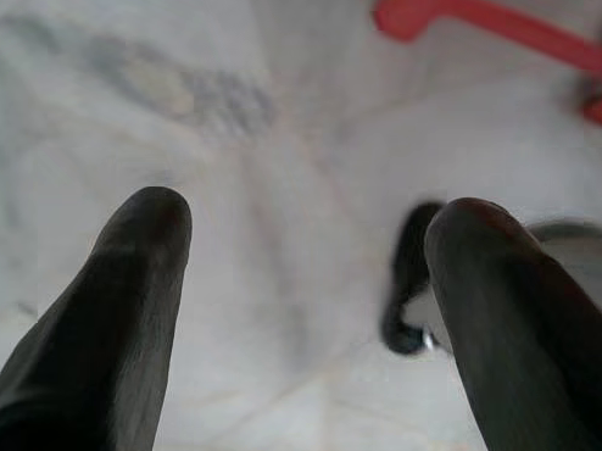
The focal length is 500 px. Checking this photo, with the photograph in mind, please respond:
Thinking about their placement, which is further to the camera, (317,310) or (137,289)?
(317,310)

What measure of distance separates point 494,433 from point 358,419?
23.97 inches

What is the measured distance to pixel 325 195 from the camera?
0.625 metres

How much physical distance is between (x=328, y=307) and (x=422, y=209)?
0.561ft

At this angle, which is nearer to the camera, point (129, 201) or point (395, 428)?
point (129, 201)

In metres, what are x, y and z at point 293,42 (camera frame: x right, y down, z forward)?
(-0.011, -0.230, 0.611)

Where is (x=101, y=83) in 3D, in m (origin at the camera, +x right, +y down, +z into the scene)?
(-0.258, -0.183, 0.617)

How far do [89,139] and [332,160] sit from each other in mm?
314

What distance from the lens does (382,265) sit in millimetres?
631

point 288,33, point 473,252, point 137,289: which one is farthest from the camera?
point 288,33

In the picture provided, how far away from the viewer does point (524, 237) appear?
8.8 centimetres

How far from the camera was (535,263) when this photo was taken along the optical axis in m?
0.079

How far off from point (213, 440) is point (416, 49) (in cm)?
56.1

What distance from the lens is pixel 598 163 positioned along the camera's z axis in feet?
2.031

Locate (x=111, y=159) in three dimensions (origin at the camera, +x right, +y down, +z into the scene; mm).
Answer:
(-247, -86, 624)

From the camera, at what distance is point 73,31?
612 millimetres

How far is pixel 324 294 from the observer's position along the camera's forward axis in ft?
2.083

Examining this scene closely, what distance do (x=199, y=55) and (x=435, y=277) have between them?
0.579 m

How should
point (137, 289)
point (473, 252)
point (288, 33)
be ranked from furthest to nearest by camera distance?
point (288, 33), point (473, 252), point (137, 289)

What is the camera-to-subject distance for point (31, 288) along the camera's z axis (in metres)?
0.639

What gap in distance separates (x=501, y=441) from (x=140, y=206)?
72 millimetres

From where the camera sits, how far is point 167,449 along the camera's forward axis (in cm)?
64.9

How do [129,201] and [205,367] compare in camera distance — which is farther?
[205,367]
